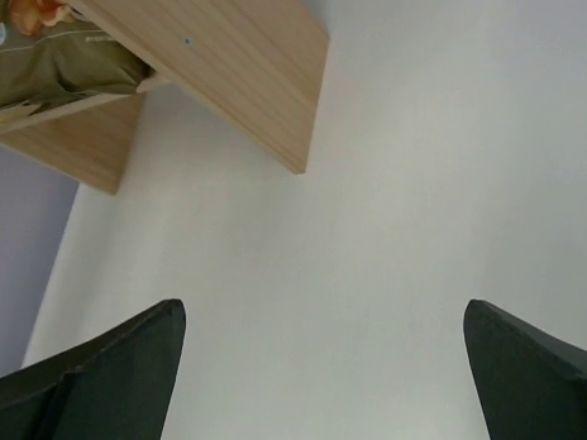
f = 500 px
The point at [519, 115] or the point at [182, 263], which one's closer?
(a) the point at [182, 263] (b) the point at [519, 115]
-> (b)
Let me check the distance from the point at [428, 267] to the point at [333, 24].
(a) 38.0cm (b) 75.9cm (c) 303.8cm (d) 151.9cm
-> (a)
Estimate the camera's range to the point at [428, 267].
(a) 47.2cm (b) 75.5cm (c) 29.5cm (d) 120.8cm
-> (a)
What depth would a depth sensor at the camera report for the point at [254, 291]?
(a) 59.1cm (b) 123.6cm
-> (a)
